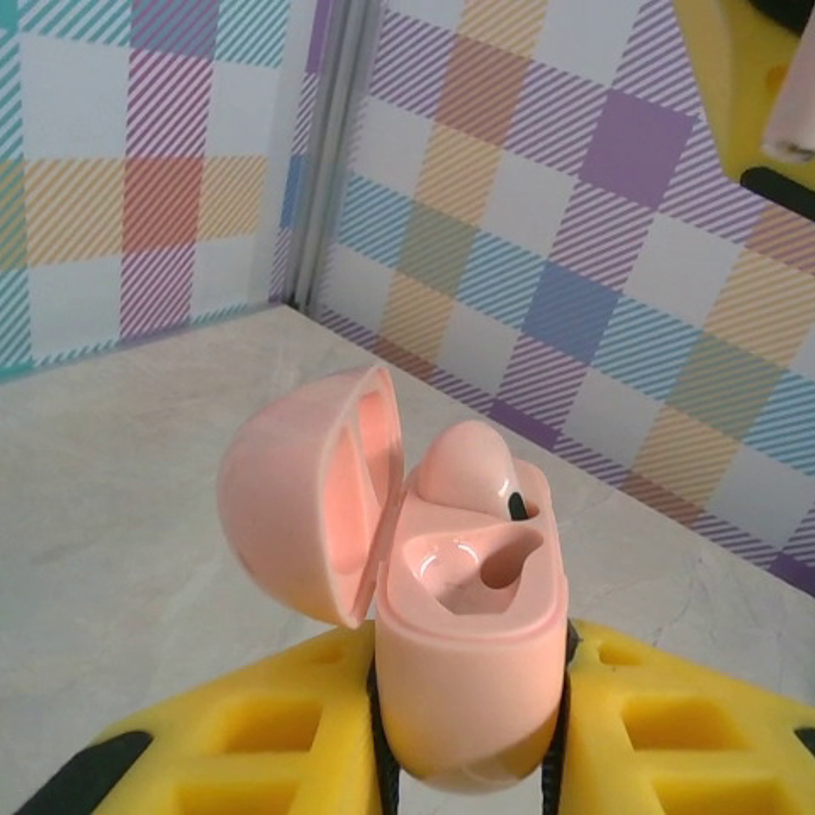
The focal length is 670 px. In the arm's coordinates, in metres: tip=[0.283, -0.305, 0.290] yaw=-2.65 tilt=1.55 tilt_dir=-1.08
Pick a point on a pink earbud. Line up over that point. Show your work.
Pink earbud: at (466, 471)
Going straight down, the gripper lands at: (471, 662)
Error right in the image ~ -0.009 m
Error up in the image ~ 0.007 m
Image right, in the arm's axes = (cos(yaw), sin(yaw)) = (cos(-2.65), sin(-2.65)) = (-0.882, -0.472)
Image up, in the arm's axes = (-sin(yaw), cos(yaw)) = (0.472, -0.882)
Move = error right * image right + error up * image up = -0.009 * (-0.882, -0.472) + 0.007 * (0.472, -0.882) = (0.011, -0.002) m
New position = tip + move = (0.283, -0.305) + (0.011, -0.002) = (0.294, -0.307) m
Length of the move = sqrt(0.011**2 + (-0.002)**2) = 0.011 m
Lined up already (within 0.02 m)? 0.011 < 0.02, so yes
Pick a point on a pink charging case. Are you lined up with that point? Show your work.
Pink charging case: at (326, 525)
Going straight down, the gripper lands at: (471, 662)
Error right in the image ~ -0.024 m
Error up in the image ~ -0.010 m (as if seen from straight overhead; perspective puts the point's pixel above the landing spot)
Image right, in the arm's axes = (cos(yaw), sin(yaw)) = (cos(-2.65), sin(-2.65)) = (-0.882, -0.472)
Image up, in the arm's axes = (-sin(yaw), cos(yaw)) = (0.472, -0.882)
Move = error right * image right + error up * image up = -0.024 * (-0.882, -0.472) + (-0.010) * (0.472, -0.882) = (0.016, 0.020) m
New position = tip + move = (0.283, -0.305) + (0.016, 0.020) = (0.299, -0.285) m
Length of the move = sqrt(0.016**2 + 0.020**2) = 0.026 m
Lined up (within 0.02 m)? 0.026 >= 0.02, so no
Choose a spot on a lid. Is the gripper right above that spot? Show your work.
Lid: at (311, 474)
Going straight down, the gripper lands at: (471, 662)
Error right in the image ~ -0.026 m
Error up in the image ~ -0.009 m (as if seen from straight overhead; perspective puts the point's pixel above the landing spot)
Image right, in the arm's axes = (cos(yaw), sin(yaw)) = (cos(-2.65), sin(-2.65)) = (-0.882, -0.472)
Image up, in the arm's axes = (-sin(yaw), cos(yaw)) = (0.472, -0.882)
Move = error right * image right + error up * image up = -0.026 * (-0.882, -0.472) + (-0.009) * (0.472, -0.882) = (0.019, 0.020) m
New position = tip + move = (0.283, -0.305) + (0.019, 0.020) = (0.302, -0.285) m
Length of the move = sqrt(0.019**2 + 0.020**2) = 0.028 m
Lined up (within 0.02 m)? 0.028 >= 0.02, so no
